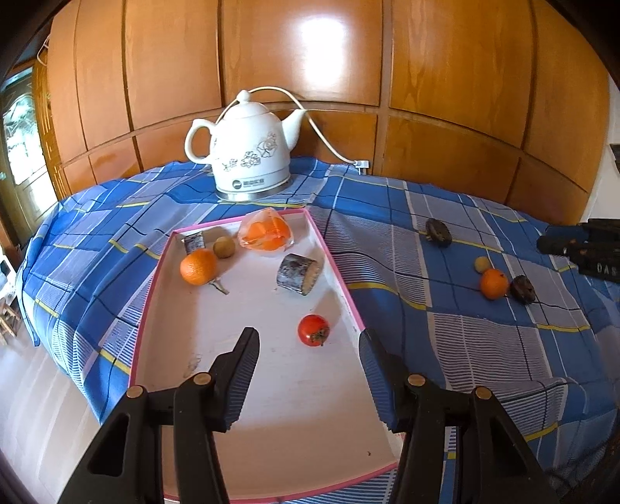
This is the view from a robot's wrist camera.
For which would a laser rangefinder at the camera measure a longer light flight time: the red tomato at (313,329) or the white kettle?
the white kettle
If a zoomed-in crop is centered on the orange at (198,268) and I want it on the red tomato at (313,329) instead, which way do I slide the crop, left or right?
right
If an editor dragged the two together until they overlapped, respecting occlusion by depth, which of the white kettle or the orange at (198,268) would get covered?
the white kettle
